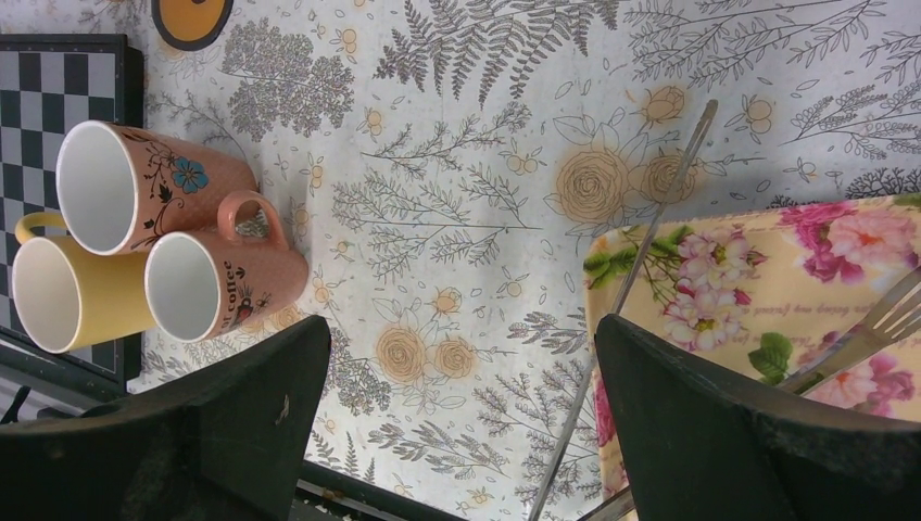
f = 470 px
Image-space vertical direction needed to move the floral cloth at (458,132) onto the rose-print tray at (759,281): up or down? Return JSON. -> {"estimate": "down"}
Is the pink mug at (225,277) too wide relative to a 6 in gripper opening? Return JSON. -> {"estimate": false}
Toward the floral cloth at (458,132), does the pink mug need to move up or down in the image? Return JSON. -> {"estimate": "up"}
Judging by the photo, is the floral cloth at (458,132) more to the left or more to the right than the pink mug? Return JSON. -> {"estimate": "right"}
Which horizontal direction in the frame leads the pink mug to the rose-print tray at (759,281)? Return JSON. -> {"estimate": "right"}
